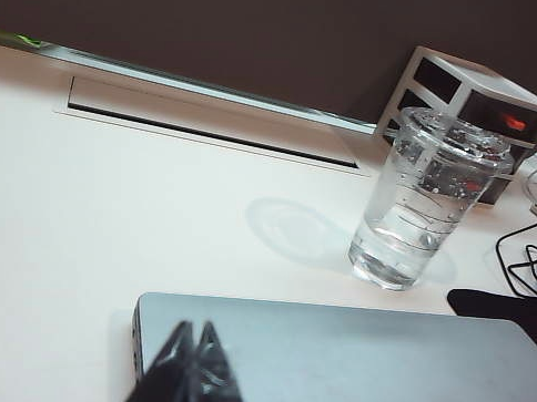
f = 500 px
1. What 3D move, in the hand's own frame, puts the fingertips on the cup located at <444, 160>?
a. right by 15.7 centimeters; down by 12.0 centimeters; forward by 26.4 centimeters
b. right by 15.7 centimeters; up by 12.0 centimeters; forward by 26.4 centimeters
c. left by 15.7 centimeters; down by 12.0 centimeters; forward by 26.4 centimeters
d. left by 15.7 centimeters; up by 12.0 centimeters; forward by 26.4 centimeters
a.
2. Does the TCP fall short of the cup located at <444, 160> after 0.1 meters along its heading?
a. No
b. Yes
b.
